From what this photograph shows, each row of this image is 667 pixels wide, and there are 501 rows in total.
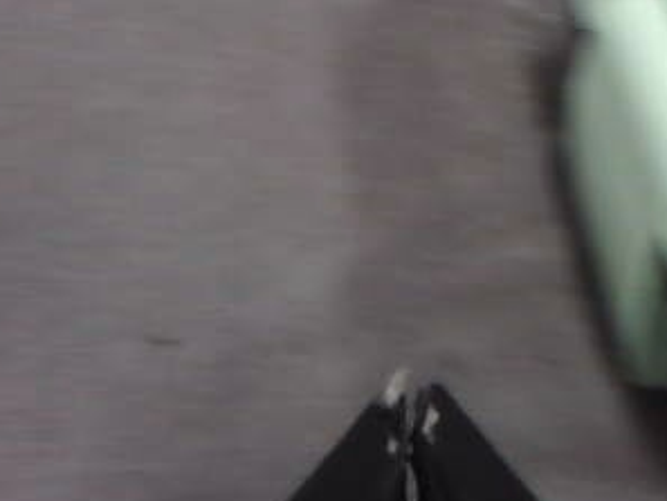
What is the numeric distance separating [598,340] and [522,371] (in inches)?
1.01

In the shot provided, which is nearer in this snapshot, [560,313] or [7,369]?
[7,369]

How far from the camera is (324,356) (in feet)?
0.86

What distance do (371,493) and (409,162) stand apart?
232mm

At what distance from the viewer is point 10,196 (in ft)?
0.97

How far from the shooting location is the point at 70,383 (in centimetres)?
25.1

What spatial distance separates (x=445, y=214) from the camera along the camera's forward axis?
0.30 metres

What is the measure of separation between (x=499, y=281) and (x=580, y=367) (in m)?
0.04

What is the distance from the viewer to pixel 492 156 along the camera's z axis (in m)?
0.33

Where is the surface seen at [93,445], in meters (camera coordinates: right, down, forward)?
(-0.054, 0.044, 0.240)

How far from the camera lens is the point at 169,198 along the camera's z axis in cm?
29.9

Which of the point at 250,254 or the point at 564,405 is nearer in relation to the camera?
the point at 564,405

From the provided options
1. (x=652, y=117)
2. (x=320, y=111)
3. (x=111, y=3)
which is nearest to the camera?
(x=652, y=117)

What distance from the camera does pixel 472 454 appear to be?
0.10m

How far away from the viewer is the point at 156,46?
353mm

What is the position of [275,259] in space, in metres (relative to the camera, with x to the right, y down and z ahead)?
(-0.016, 0.002, 0.286)

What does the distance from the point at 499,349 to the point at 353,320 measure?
0.04 metres

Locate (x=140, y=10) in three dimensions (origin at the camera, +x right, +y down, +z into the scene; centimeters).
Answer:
(-6.9, -8.7, 36.8)

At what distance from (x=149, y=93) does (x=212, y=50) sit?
3.3 centimetres

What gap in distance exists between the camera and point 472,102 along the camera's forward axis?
346 mm

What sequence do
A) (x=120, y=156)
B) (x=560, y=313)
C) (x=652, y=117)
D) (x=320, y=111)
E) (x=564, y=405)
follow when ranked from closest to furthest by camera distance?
1. (x=652, y=117)
2. (x=564, y=405)
3. (x=560, y=313)
4. (x=120, y=156)
5. (x=320, y=111)

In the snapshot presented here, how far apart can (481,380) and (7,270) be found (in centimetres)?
12.6
